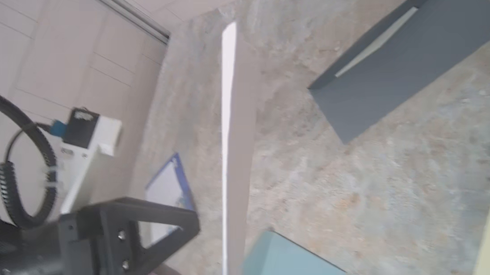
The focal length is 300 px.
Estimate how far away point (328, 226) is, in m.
0.401
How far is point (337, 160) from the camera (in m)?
0.422
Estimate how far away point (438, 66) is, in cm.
36.8
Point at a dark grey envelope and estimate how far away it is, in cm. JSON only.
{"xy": [458, 19], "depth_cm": 36.9}
